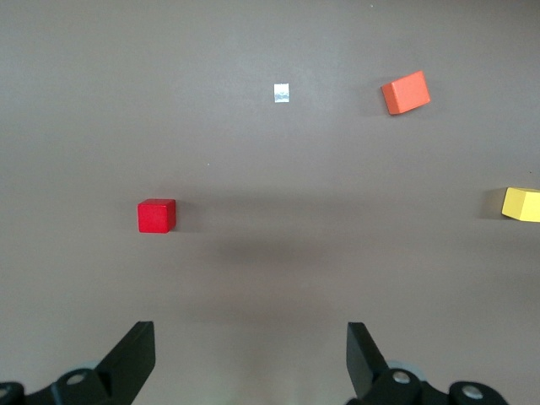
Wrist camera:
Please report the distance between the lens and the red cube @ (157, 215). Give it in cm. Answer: about 53.6 centimeters
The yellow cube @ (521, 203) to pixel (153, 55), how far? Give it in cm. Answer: about 65.5 centimeters
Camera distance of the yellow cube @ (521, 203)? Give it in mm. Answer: about 543 millimeters
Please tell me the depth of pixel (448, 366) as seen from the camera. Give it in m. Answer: about 0.655 meters
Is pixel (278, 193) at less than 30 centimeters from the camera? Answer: no
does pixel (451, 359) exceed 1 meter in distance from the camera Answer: no
